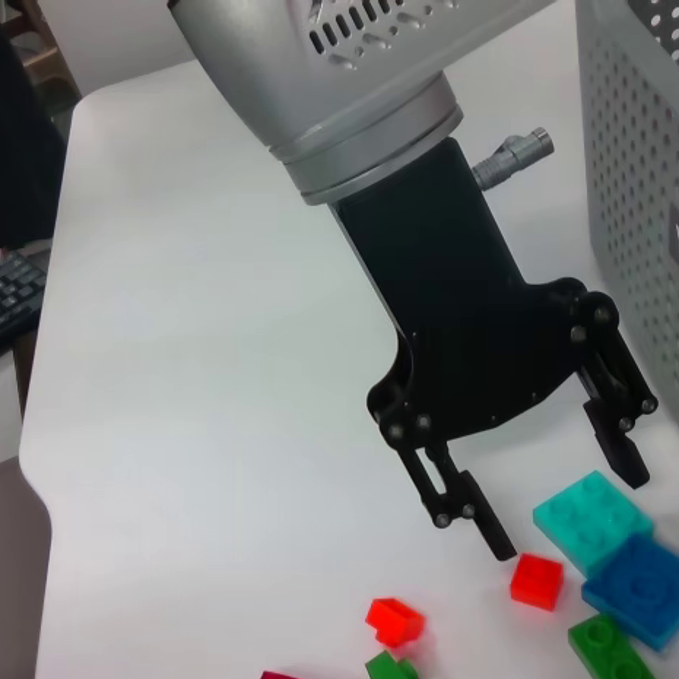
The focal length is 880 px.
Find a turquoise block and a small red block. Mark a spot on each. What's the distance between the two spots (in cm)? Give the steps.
Turquoise block: at (590, 523), depth ≈ 32.9 cm
Small red block: at (535, 578), depth ≈ 32.3 cm
Difference in the image plane ≈ 2.9 cm
Depth difference = 32.9 - 32.3 = 0.6 cm
Distance = √(difference in the image plane² + depth difference²) = √(2.9² + 0.6²) = 3.0 cm
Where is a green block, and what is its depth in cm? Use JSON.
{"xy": [611, 651], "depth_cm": 29.7}
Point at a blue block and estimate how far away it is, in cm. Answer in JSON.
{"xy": [646, 587], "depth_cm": 30.8}
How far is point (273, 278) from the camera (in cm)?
50.3
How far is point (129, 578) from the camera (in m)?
0.382
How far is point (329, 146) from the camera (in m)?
0.239
